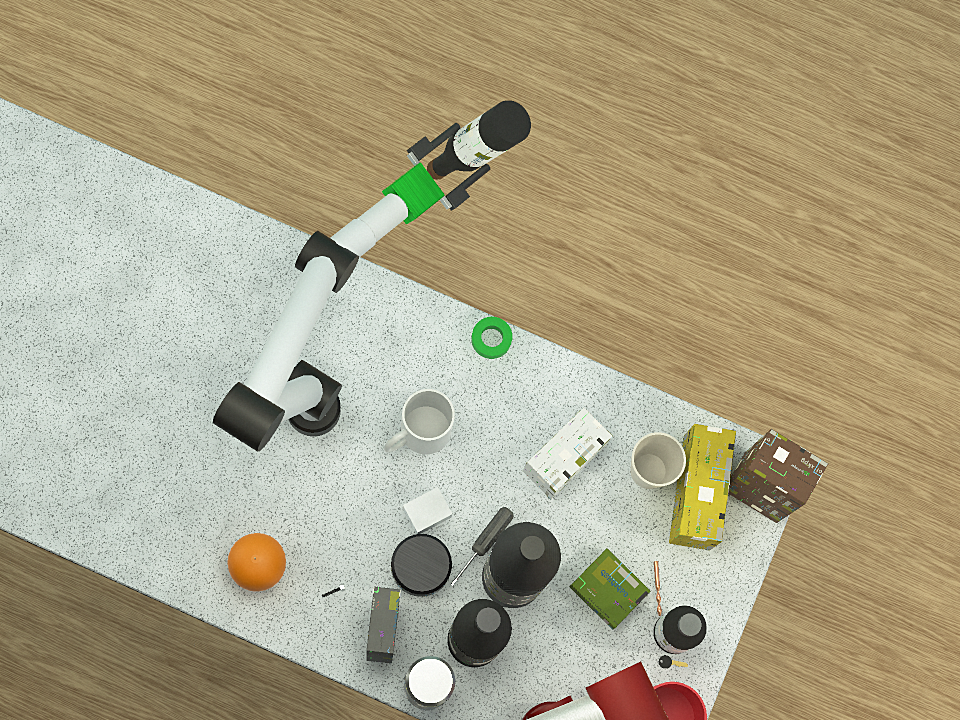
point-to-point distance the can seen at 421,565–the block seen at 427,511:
0.08 metres
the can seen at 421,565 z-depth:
2.49 metres
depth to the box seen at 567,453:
2.50 metres
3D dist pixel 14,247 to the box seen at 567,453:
0.86 metres
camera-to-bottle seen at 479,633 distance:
2.25 metres
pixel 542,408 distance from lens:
2.59 metres
